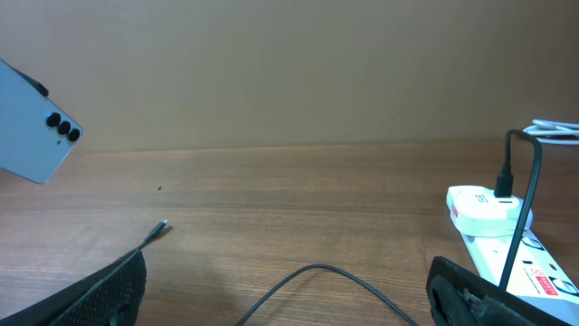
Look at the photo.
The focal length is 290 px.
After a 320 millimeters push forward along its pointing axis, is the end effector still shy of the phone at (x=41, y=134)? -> no
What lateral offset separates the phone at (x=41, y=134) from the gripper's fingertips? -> 22.4 centimeters to the left, approximately.
